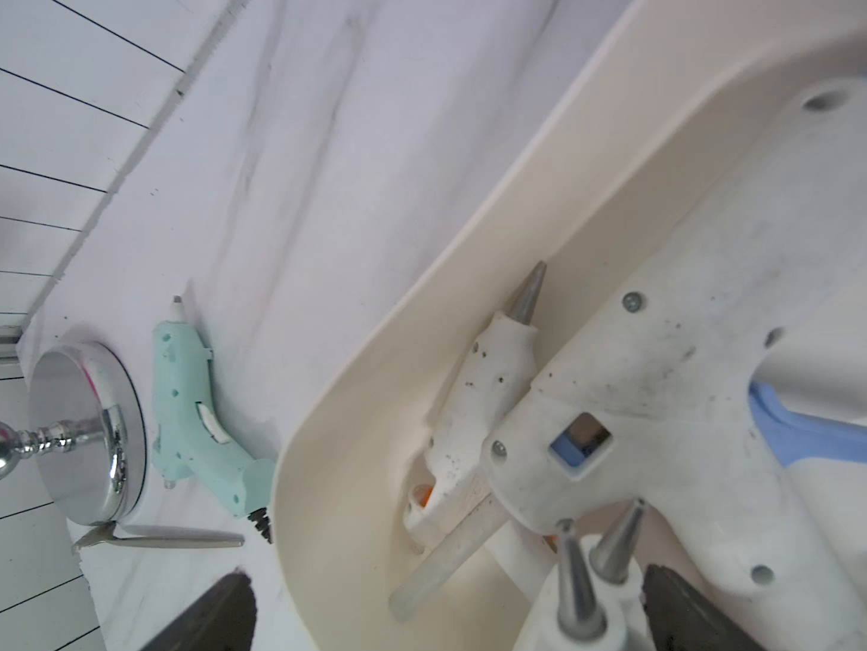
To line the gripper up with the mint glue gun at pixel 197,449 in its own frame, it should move 14.8 centimeters left and 7.2 centimeters down.
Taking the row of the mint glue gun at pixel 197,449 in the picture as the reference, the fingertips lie below it.
